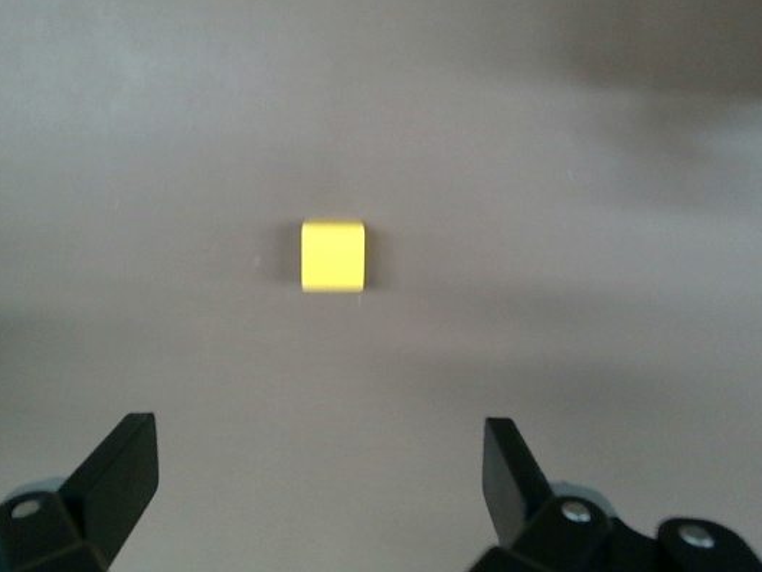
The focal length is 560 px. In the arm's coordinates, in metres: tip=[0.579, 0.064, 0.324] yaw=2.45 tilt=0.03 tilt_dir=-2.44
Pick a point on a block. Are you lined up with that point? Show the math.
Block: at (332, 244)
Where the gripper would land: (343, 272)
Error right in the image ~ -0.009 m
Error up in the image ~ 0.022 m
Image right, in the arm's axes = (cos(yaw), sin(yaw)) = (cos(2.45), sin(2.45)) = (-0.770, 0.638)
Image up, in the arm's axes = (-sin(yaw), cos(yaw)) = (-0.638, -0.770)
Move = error right * image right + error up * image up = -0.009 * (-0.770, 0.638) + 0.022 * (-0.638, -0.770) = (-0.007, -0.023) m
Goal = tip + move = (0.579, 0.064) + (-0.007, -0.023) = (0.572, 0.041) m
Distance to move = sqrt((-0.007)**2 + (-0.023)**2) = 0.024 m
Lined up (within 0.02 m)? 0.024 >= 0.02, so no
